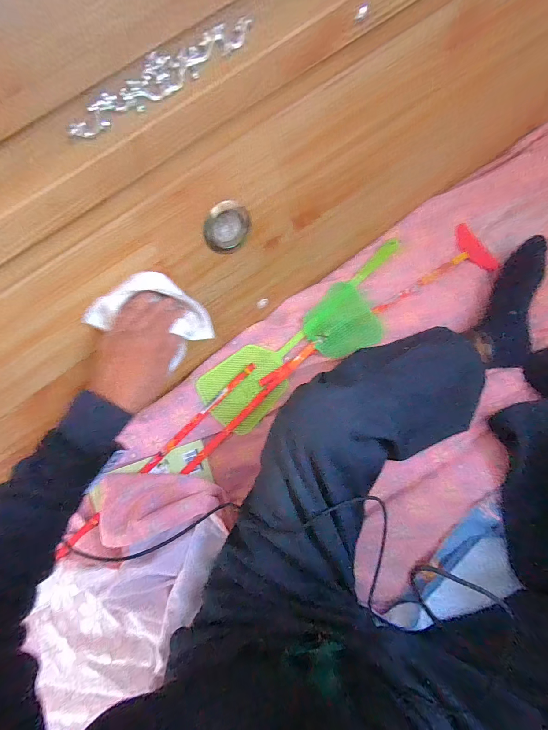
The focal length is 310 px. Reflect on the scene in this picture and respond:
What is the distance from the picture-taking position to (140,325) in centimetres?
38.4

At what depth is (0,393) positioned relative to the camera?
0.419m

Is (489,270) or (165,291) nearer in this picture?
(165,291)

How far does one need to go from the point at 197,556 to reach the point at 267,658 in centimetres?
19.0

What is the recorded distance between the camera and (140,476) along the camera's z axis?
533 mm

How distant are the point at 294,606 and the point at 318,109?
630 mm

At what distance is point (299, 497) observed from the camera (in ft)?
1.350

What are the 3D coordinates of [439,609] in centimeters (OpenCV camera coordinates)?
(24.5, 36.2, 45.9)

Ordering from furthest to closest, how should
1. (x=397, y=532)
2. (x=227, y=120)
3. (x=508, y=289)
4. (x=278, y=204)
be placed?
(x=508, y=289) → (x=397, y=532) → (x=278, y=204) → (x=227, y=120)

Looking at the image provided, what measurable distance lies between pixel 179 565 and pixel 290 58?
708 mm

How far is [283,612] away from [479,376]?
488mm

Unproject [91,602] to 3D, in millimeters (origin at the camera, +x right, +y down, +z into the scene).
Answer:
(-301, 394, 512)

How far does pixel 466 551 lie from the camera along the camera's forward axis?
0.498m

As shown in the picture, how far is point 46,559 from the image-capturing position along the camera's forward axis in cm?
32.2

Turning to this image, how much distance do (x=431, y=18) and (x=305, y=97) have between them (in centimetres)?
19.8

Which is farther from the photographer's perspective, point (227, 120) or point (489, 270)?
point (489, 270)

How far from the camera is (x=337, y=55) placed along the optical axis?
37.2cm

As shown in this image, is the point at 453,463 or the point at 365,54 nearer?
the point at 365,54

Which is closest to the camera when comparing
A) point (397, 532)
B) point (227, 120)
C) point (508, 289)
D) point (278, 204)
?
point (227, 120)

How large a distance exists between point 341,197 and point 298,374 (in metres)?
0.313

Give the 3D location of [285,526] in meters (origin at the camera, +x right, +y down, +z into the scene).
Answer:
(0.015, 0.214, 0.410)

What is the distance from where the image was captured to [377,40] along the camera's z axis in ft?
1.256

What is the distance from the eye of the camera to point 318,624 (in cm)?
36.9
